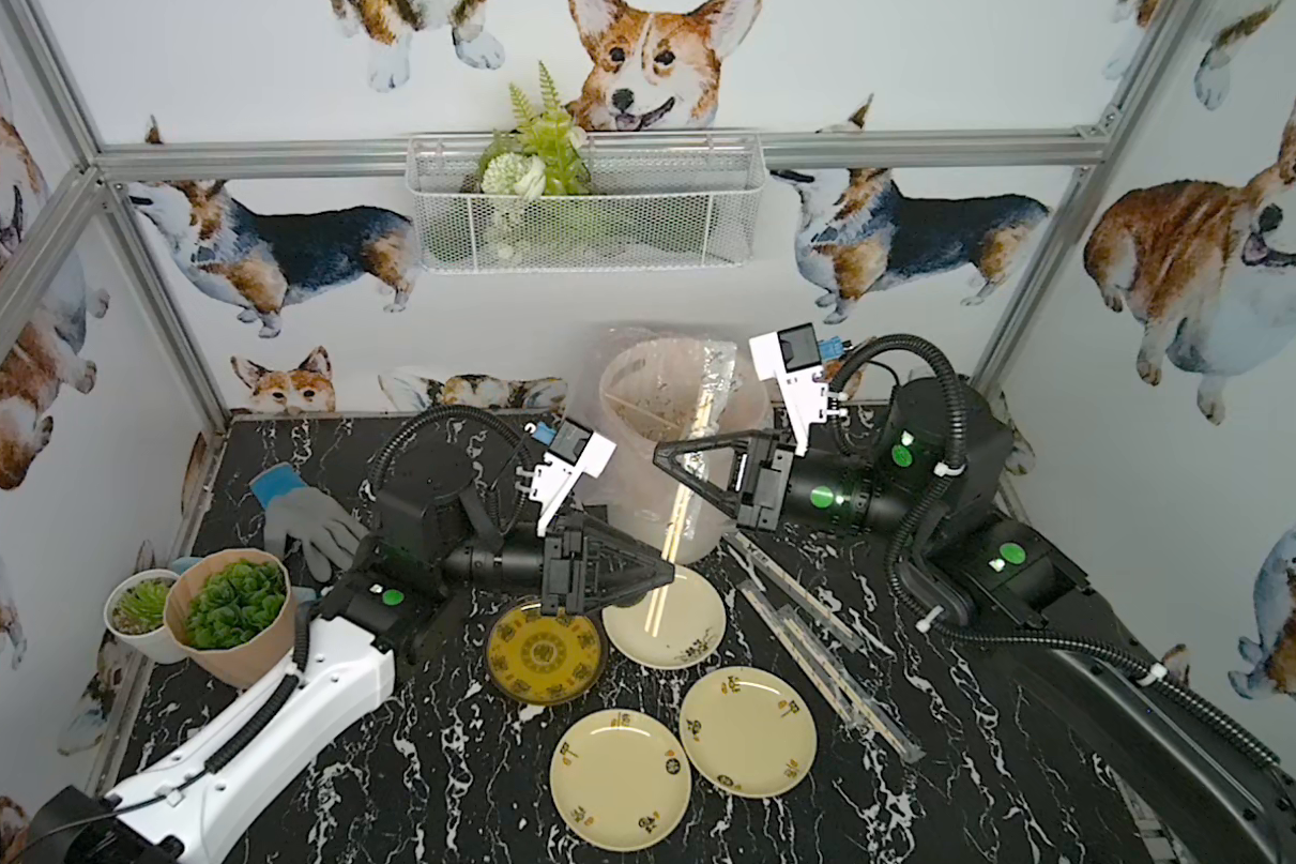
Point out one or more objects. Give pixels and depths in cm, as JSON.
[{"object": "white pot green plant", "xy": [135, 602], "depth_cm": 90.1}, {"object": "artificial fern with flower", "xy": [537, 186], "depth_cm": 83.1}, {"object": "grey blue work glove", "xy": [326, 535], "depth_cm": 106.4}]
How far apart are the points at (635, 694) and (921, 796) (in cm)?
32.7
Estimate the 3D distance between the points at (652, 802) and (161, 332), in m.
0.887
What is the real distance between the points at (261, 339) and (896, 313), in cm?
92.5
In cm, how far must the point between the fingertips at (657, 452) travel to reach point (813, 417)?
11.8
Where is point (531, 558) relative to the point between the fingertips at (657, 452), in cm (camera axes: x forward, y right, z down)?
-0.4, -9.7, 8.1
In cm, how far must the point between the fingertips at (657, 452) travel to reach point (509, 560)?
14.1
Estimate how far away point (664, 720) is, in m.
0.917
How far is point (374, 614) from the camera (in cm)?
56.8
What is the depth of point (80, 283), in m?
0.934
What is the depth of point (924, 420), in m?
0.493
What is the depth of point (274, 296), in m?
1.121
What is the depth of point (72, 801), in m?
0.428
